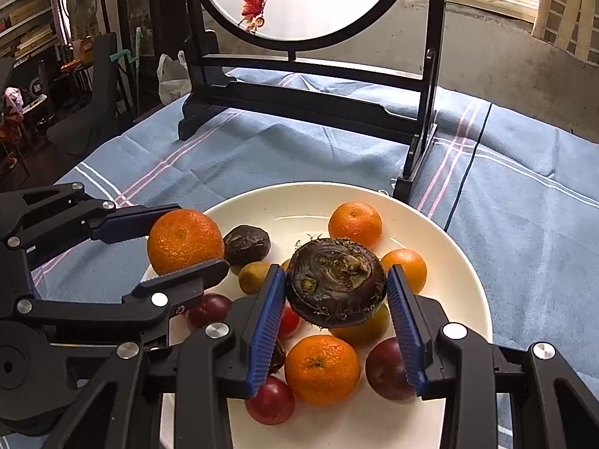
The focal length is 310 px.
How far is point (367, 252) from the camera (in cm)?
12.7
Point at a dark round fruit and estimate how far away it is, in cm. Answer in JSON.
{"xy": [336, 277], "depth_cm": 11.8}
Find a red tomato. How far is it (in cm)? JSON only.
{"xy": [272, 406], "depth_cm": 14.1}
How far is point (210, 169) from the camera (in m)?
0.35
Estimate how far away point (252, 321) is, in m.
0.08
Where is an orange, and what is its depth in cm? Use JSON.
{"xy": [322, 367], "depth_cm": 15.1}
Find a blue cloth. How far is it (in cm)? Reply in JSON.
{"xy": [573, 232], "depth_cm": 26.6}
